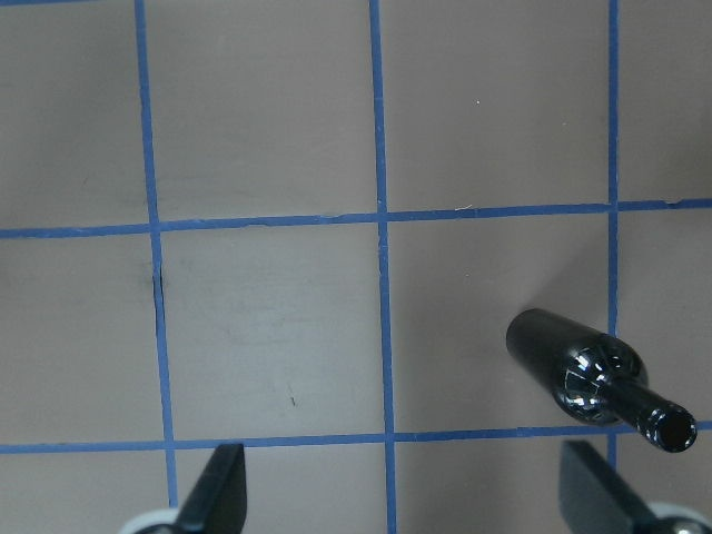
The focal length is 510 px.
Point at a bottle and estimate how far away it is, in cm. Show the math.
Pixel: (594, 375)
Edge pixels: (586, 422), (619, 339)
Size in the image = √((619 - 586)² + (422 - 339)²) = 89 px
Real size ≈ 6.8 cm
Distance = focal length × real size / size in the image = 510 × 6.8 / 89 = 39.0 cm
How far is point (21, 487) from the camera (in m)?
0.568
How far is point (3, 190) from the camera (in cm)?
54.3
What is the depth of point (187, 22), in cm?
52.8
